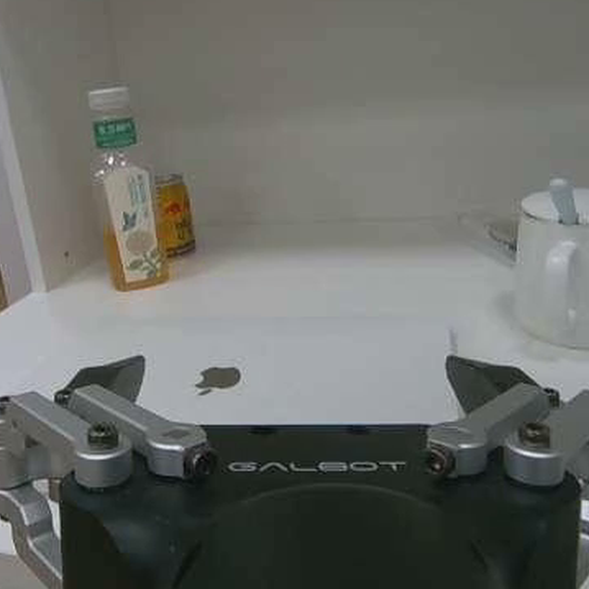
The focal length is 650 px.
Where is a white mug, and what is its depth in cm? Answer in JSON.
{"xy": [583, 276], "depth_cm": 43.3}
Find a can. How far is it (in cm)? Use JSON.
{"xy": [171, 194], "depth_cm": 72.5}
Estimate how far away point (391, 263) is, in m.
0.659
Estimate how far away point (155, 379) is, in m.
0.448
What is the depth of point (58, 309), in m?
0.637
